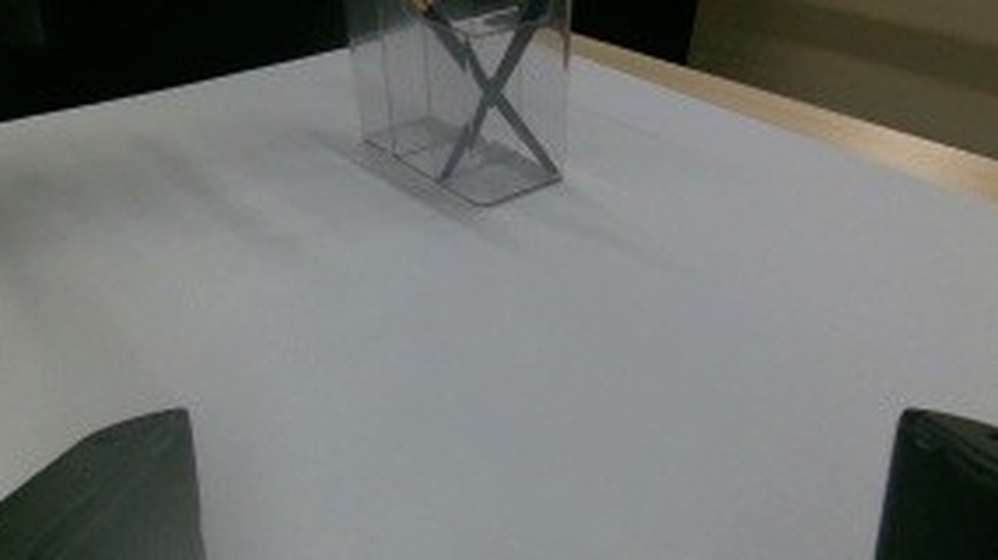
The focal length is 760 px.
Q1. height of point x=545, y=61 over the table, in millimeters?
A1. 66 millimeters

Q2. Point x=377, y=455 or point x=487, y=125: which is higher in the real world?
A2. point x=487, y=125

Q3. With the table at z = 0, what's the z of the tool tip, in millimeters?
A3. 99 millimeters

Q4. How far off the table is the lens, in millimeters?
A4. 176 millimeters

